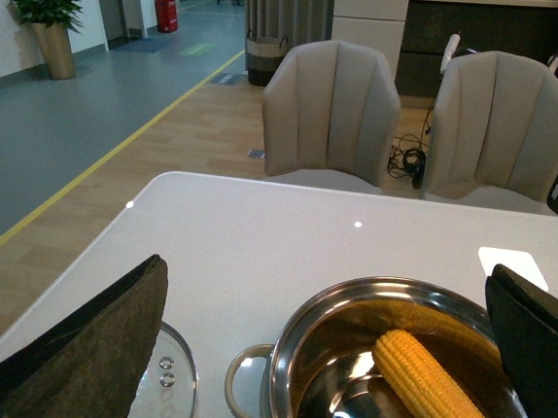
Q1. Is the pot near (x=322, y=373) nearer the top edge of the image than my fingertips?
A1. No.

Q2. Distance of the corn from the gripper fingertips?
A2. Something like 12.7 in.

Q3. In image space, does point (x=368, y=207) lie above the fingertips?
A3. Yes.

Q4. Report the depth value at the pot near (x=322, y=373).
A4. Close to 15.4 in.

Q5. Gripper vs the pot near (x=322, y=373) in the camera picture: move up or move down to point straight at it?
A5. I'd say down.

